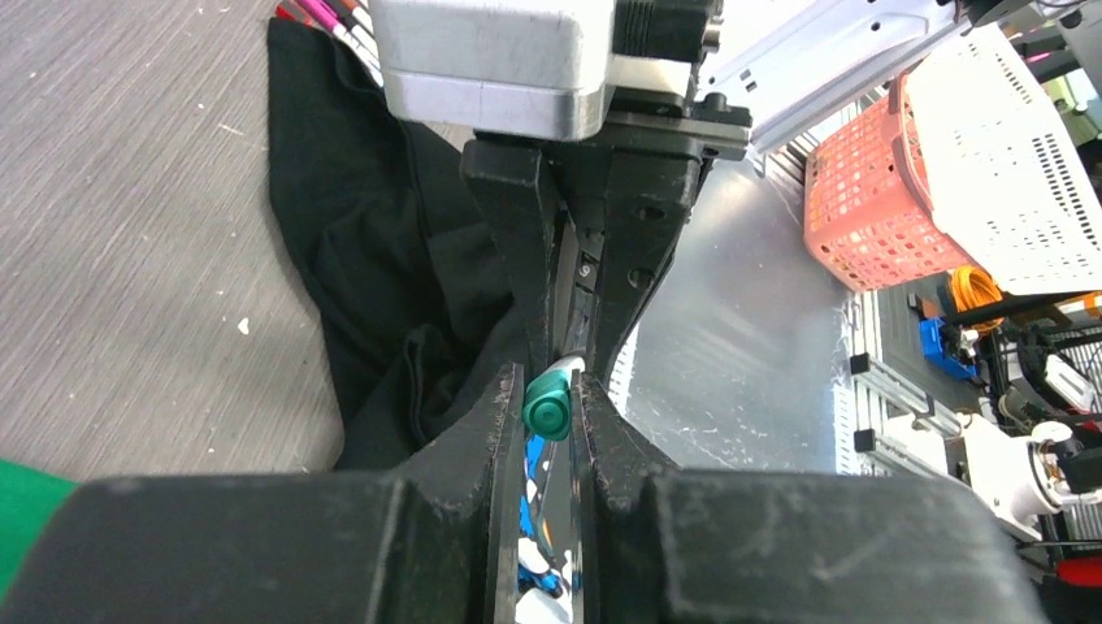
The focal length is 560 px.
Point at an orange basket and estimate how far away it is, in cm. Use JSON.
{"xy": [873, 239], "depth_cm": 74.0}
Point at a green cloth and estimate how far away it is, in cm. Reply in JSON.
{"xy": [33, 490], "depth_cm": 28.5}
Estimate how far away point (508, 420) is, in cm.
10.4
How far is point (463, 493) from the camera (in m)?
0.07
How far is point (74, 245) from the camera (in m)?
0.34
